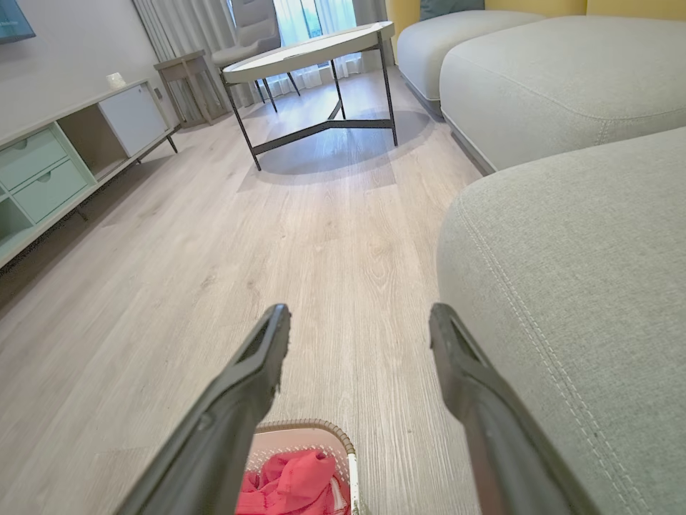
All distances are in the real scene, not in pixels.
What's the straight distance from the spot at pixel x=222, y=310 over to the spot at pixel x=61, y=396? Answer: about 42.6 cm
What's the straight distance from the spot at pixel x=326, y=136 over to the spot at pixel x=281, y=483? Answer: about 181.1 cm
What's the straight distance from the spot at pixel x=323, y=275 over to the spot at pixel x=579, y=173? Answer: about 67.4 cm
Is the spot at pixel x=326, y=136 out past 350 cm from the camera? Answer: no
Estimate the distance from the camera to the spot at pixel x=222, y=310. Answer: about 96.1 cm
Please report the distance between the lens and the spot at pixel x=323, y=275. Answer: about 96.6 cm
